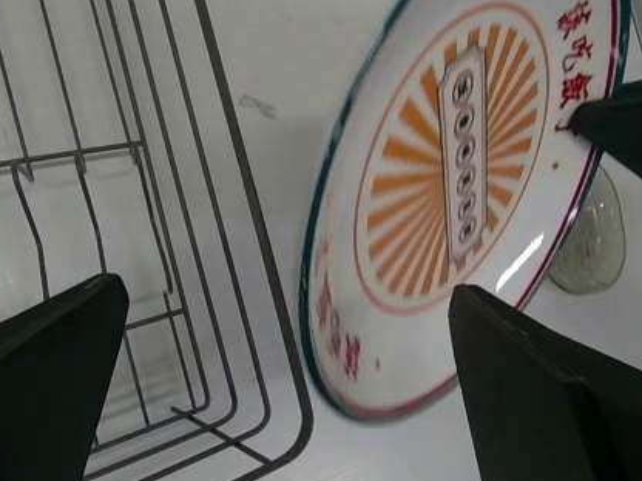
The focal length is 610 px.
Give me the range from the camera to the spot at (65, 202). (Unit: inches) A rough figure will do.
15 in
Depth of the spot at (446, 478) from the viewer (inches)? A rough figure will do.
20 in
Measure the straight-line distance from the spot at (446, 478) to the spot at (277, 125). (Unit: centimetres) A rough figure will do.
32 cm
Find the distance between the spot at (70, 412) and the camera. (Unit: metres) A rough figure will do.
0.12 m
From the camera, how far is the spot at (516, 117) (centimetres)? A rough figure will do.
25 cm
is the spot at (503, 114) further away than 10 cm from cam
yes
